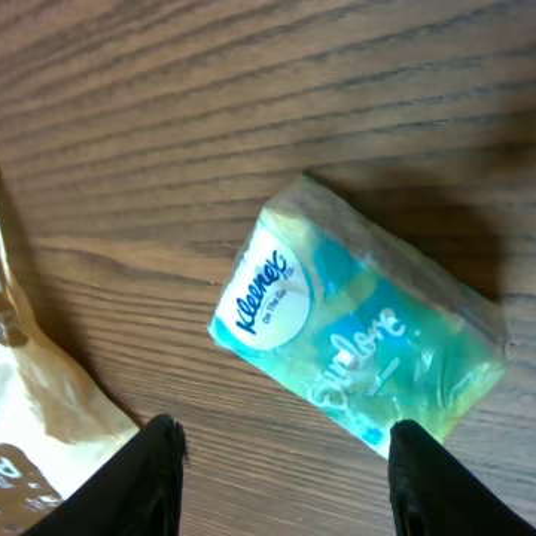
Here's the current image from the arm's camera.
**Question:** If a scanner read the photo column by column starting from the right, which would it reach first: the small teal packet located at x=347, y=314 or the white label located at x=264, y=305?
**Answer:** The small teal packet.

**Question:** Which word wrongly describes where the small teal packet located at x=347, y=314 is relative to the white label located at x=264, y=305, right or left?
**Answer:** Left.

